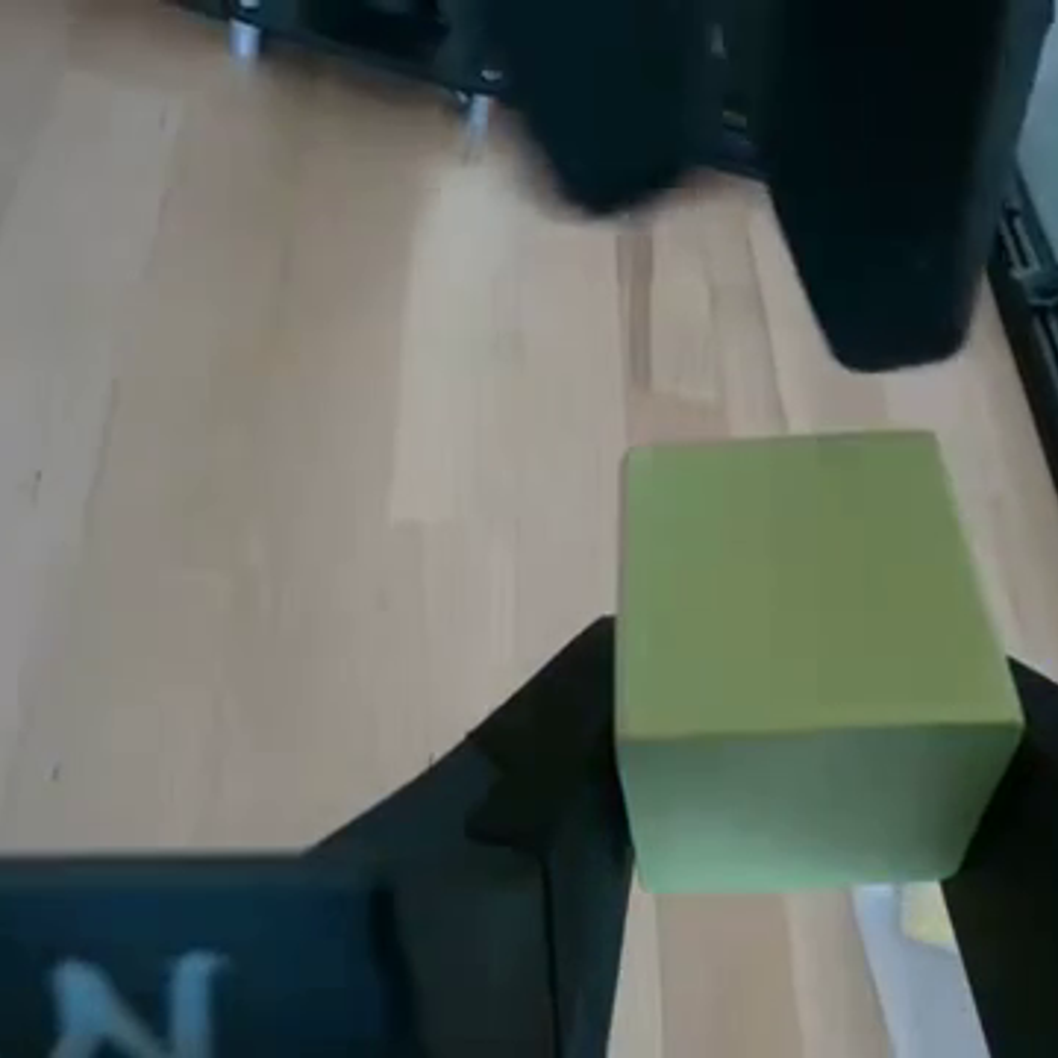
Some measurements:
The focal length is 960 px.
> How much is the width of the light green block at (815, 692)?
0.030 meters or so.
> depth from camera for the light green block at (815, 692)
Somewhere near 0.072 meters.
